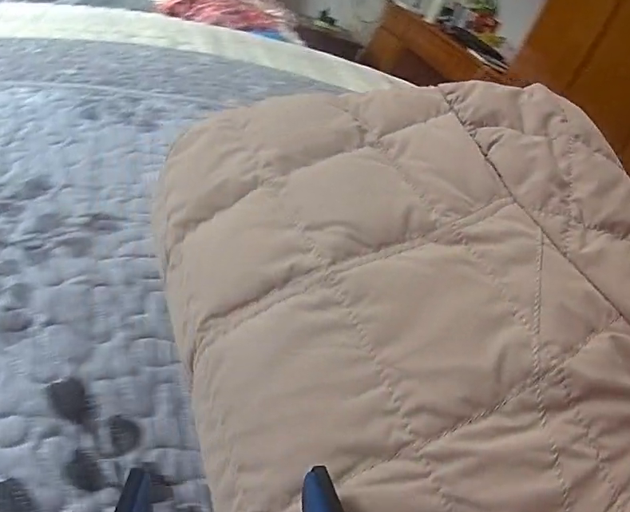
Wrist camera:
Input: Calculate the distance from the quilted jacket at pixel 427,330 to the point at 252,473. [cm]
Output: 7.2 cm
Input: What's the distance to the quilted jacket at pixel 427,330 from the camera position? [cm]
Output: 15.5 cm
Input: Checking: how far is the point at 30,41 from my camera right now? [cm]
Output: 48.5 cm
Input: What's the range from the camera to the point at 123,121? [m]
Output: 0.409 m
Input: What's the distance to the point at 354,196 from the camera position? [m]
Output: 0.193 m
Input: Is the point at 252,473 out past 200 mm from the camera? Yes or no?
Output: no
